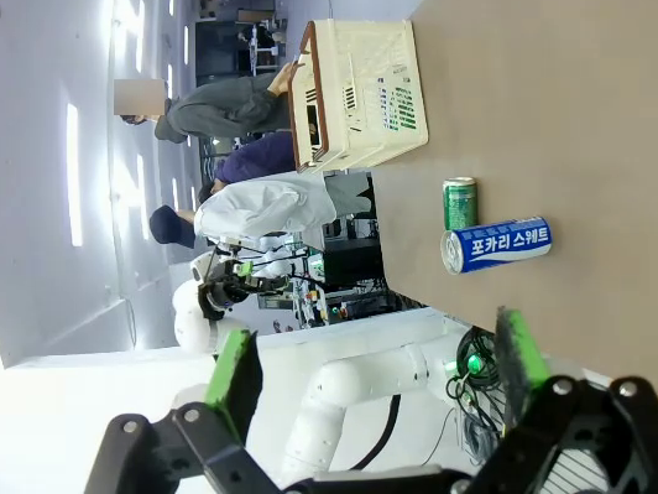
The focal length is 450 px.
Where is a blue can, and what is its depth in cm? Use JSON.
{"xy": [496, 247], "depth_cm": 50.2}
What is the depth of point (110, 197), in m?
3.546
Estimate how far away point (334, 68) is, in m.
0.770
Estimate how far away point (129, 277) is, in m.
3.748
